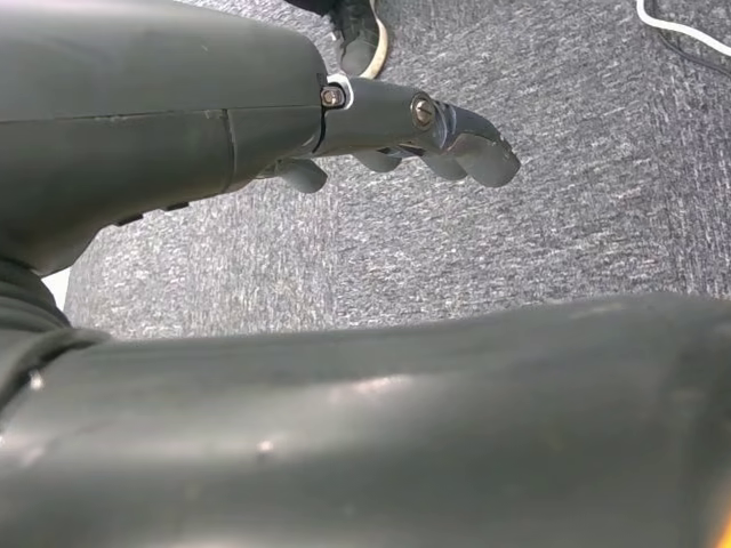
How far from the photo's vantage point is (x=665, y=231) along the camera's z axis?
0.860 ft

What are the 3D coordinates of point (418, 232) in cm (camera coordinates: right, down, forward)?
(3.5, -2.7, 32.5)

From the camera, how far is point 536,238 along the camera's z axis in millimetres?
295

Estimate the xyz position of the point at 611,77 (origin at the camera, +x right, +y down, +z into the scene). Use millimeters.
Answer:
(143, -115, 286)

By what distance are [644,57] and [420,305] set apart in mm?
192

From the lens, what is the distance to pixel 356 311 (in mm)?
331

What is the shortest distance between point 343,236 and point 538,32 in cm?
18.1

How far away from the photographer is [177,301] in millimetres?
385

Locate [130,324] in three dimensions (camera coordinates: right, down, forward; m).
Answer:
(-0.195, 0.042, 0.405)

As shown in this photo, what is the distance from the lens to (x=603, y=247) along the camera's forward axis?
276 mm

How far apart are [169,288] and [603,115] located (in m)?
0.33

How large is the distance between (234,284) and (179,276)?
0.179 feet

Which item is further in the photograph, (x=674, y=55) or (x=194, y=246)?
(x=194, y=246)

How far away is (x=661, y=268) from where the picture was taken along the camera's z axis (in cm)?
26.1

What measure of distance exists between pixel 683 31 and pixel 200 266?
34.6 centimetres

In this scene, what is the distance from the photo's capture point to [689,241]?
256 millimetres

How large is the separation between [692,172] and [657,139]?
0.085 feet

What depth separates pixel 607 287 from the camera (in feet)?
0.90

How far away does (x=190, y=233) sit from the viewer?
38.8 cm
